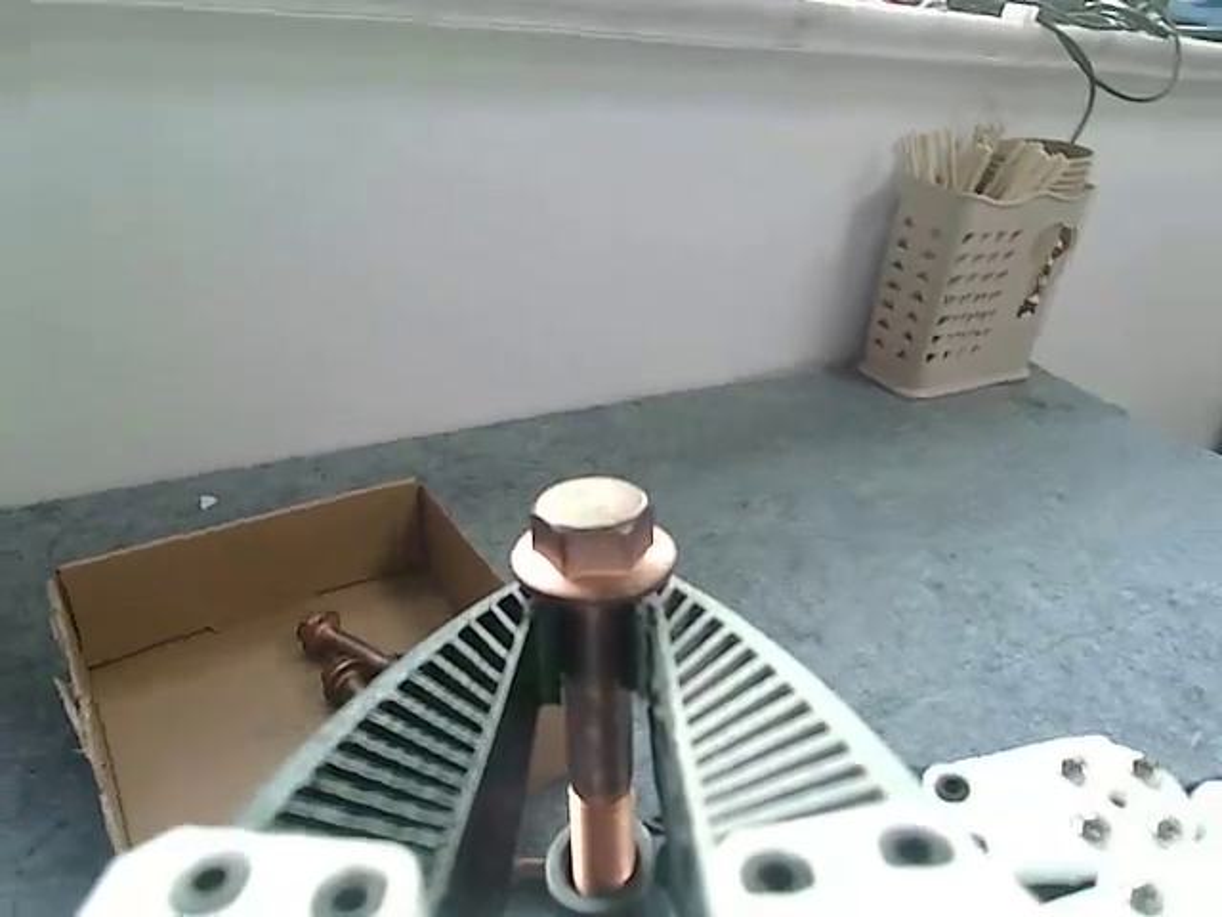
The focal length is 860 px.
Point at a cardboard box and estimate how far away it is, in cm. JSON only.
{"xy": [188, 696], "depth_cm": 35.1}
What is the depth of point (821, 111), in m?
0.578
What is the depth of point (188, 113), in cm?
40.4
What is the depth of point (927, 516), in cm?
52.3
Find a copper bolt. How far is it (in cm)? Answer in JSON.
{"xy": [340, 677], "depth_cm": 34.8}
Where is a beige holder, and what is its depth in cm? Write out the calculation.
Pixel: (974, 266)
Opposite edges: (953, 389), (992, 200)
Size in pixels = sqrt((992 - 953)**2 + (389 - 200)**2) = 193 px
Actual size ~ 14.9 cm
Depth = focal length * actual size / size in pixels = 860 * 14.9 / 193 = 66.4 cm
